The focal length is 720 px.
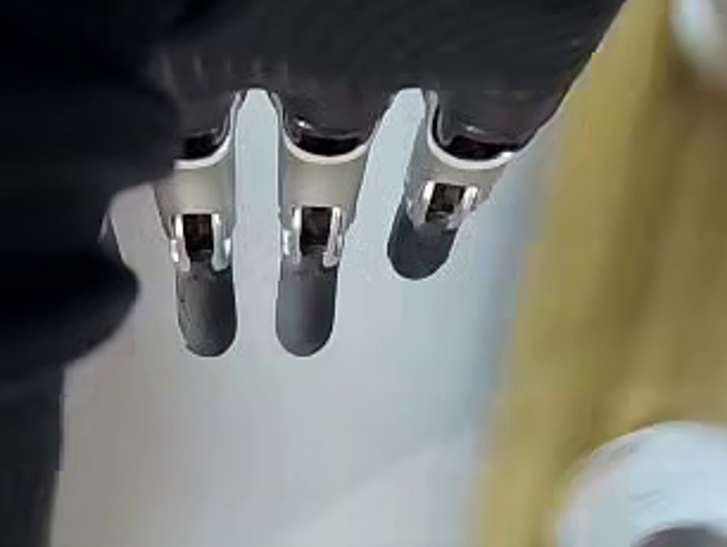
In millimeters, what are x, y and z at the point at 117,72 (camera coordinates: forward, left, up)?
(53, 18, 14)

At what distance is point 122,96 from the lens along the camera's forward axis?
5.3 centimetres

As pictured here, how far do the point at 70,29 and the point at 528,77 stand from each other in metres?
0.05

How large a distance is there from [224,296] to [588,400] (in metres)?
0.30

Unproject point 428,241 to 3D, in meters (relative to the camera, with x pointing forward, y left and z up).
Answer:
(0.157, -0.013, 0.006)

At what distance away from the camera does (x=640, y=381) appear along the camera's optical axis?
0.39 m

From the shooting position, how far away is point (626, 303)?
0.41m

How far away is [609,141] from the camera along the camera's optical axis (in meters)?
0.40

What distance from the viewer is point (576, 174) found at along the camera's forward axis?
397 mm

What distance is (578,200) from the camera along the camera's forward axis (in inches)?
15.69

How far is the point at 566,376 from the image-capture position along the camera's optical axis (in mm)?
407

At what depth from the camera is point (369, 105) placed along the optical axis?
0.312 ft

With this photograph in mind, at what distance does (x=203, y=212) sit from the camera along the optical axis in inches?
5.38

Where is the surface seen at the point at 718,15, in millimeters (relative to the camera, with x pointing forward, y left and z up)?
(300, -128, 92)
